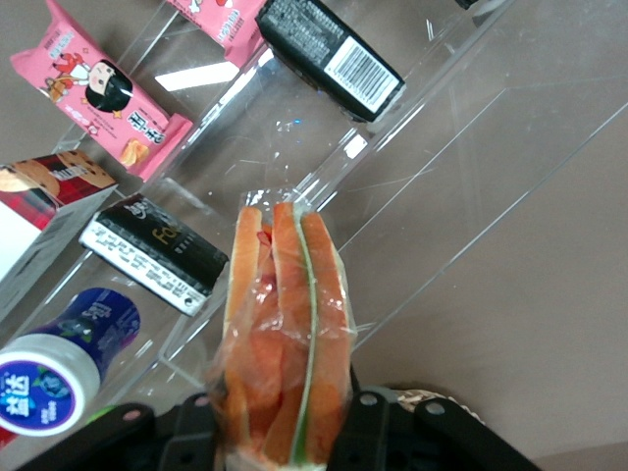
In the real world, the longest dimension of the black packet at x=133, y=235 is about 7cm.
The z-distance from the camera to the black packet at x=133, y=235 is 20cm.
